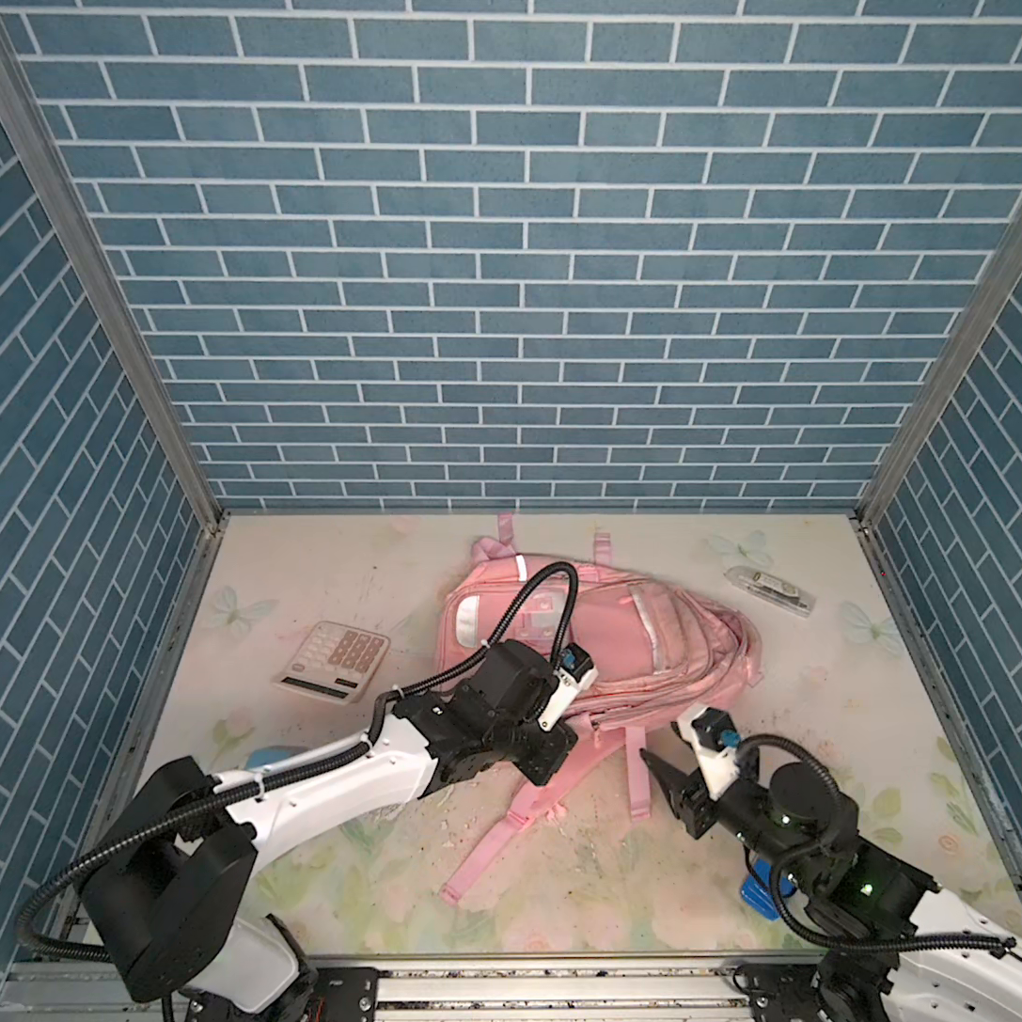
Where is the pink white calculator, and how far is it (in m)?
(334, 661), 1.011 m
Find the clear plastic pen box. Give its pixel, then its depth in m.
(779, 591), 1.114 m
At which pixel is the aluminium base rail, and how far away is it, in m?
(423, 1014), 0.755 m
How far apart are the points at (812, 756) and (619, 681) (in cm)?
33.3
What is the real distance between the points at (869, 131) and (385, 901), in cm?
107.2
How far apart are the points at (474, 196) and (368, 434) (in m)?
0.419
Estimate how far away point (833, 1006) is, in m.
0.676
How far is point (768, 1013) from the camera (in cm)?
74.6
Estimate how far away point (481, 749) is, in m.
0.635
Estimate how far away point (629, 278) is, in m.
0.942
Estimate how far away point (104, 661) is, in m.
0.954
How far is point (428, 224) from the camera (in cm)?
88.4
